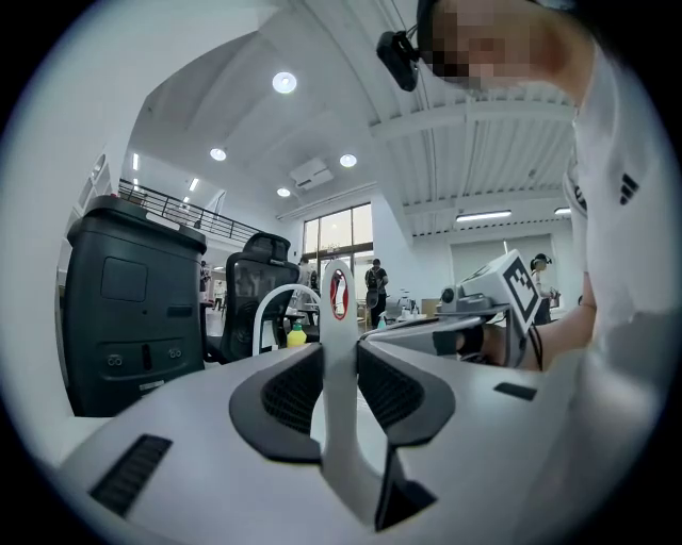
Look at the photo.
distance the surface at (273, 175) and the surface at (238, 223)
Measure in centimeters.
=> It comes to 202 cm.
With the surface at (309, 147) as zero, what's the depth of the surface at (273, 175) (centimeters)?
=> Just about 100 cm.
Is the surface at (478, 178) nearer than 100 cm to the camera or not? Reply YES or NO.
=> NO.
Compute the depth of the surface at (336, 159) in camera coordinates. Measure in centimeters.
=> Estimated at 420 cm.
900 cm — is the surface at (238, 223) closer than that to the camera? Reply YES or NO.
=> YES.
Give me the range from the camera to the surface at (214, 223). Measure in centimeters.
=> Roughly 422 cm from the viewpoint.
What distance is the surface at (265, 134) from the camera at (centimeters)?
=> 328 cm, roughly.
